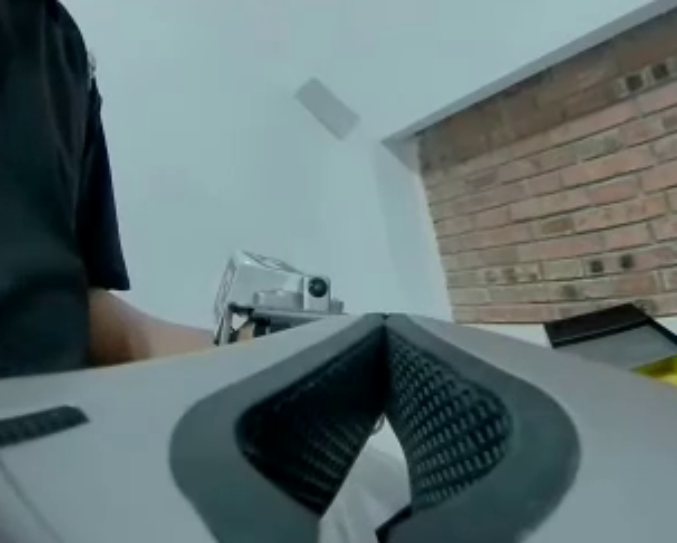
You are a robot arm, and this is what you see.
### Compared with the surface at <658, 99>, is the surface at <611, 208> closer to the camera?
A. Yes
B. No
B. No

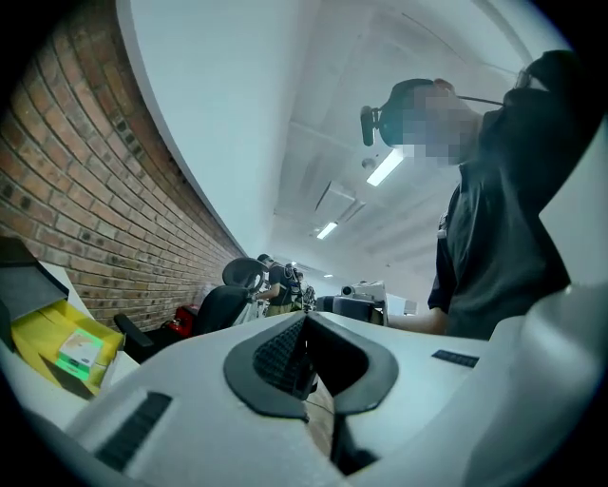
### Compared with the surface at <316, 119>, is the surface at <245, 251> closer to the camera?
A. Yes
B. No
B. No

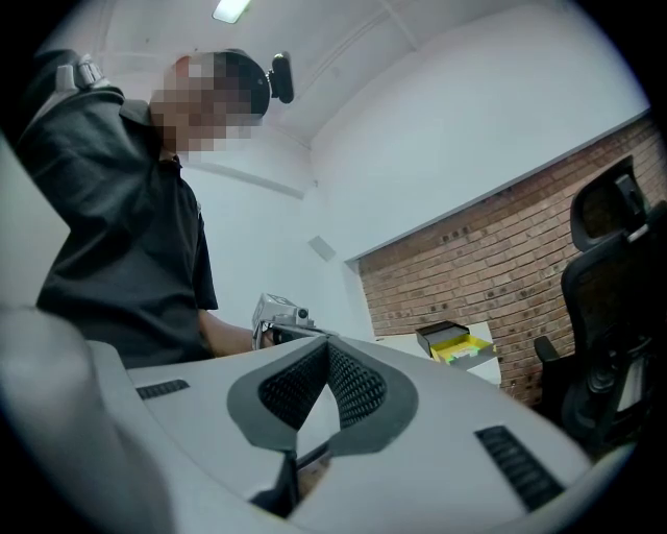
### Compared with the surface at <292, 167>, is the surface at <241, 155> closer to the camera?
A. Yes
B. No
A. Yes

